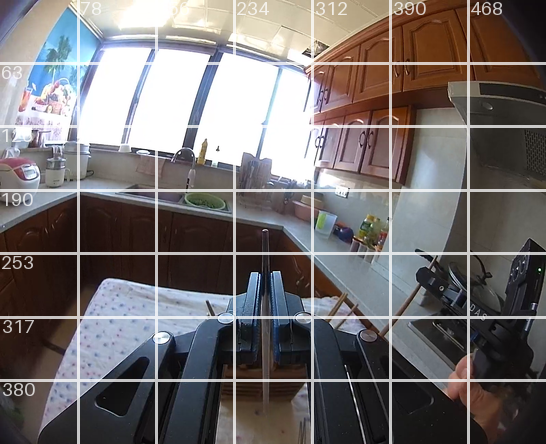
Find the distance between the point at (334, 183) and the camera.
1.84m

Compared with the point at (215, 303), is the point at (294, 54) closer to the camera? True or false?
false

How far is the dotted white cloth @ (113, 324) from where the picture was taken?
0.34m

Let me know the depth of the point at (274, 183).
1.68m

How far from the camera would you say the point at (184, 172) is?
1.62m

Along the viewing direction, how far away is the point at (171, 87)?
1.54m

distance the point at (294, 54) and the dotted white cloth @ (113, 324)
2.23m

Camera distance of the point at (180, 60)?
1.47m

